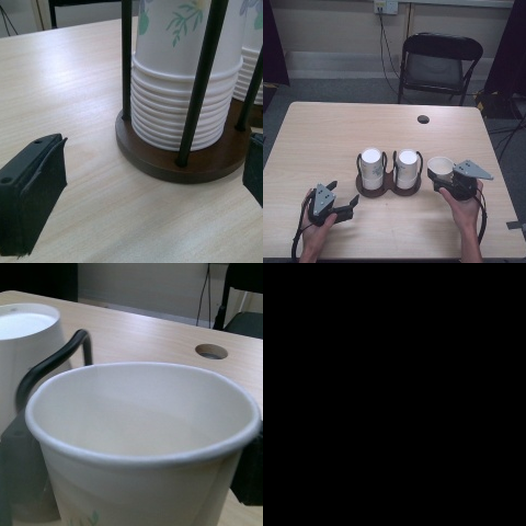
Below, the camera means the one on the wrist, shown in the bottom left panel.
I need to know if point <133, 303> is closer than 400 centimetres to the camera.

Yes

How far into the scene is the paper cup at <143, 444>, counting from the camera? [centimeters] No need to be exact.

11

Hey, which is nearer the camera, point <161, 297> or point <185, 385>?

point <185, 385>

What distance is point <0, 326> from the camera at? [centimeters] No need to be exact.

12

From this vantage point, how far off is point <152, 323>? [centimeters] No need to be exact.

46

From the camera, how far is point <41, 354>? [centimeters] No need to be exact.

12

